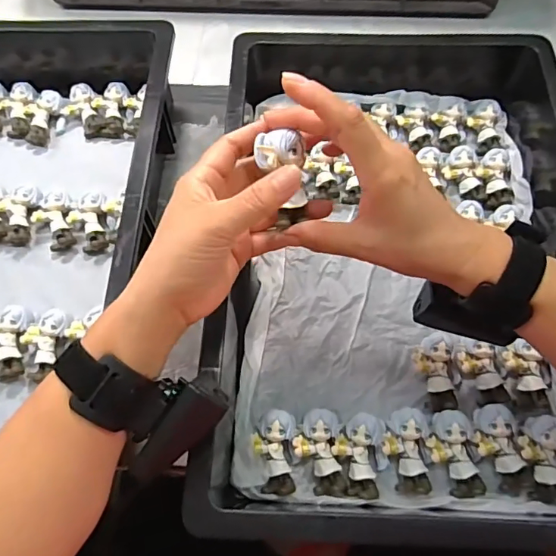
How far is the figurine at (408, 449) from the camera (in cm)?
37.0
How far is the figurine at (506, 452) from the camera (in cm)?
36.8
